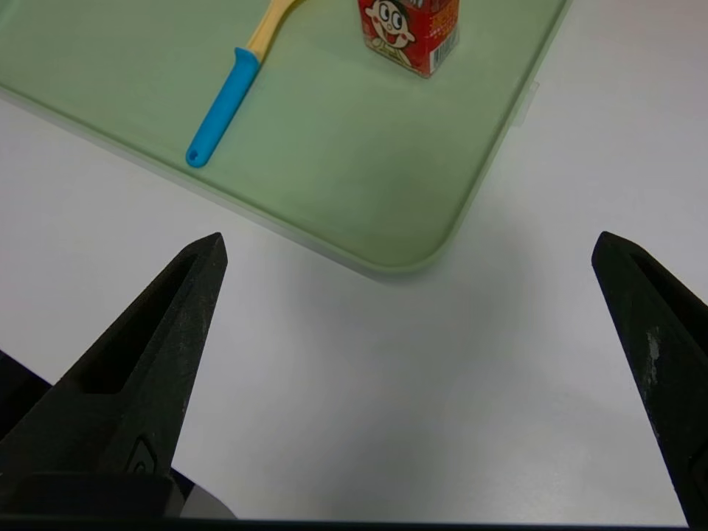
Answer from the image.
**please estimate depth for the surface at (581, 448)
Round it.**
0.22 meters.

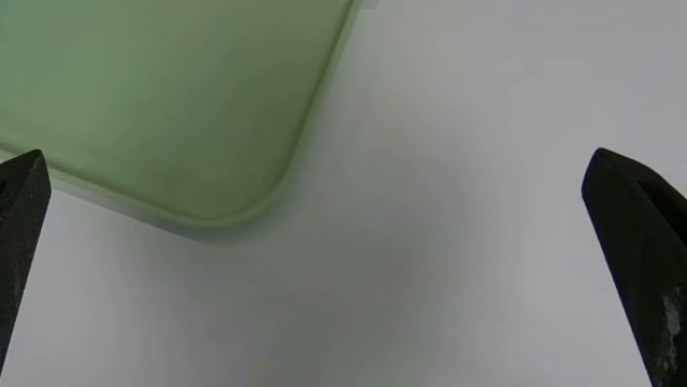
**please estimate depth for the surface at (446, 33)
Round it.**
0.28 meters.

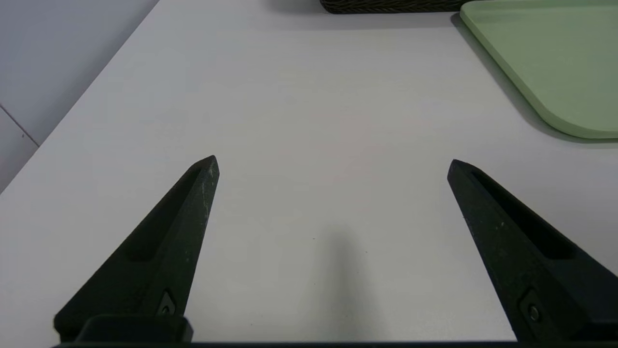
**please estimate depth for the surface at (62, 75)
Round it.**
0.31 meters.

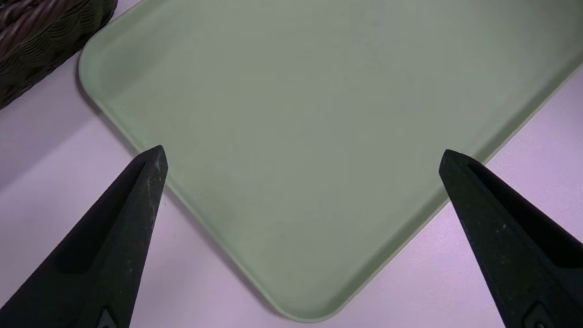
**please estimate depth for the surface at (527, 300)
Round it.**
0.08 meters.

